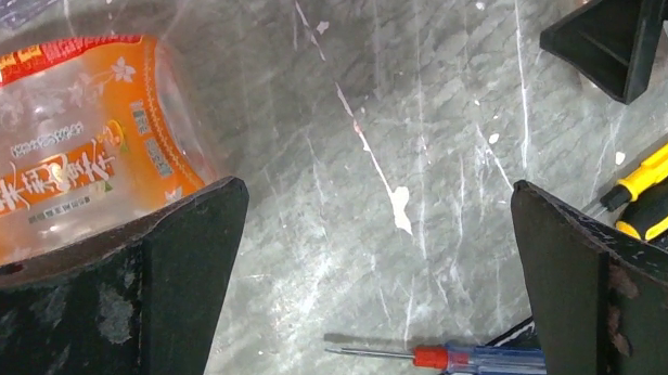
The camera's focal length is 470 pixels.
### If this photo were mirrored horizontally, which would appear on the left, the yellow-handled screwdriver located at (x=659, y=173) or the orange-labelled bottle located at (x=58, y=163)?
the yellow-handled screwdriver

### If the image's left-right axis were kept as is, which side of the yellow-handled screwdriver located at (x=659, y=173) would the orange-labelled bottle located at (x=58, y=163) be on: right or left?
left

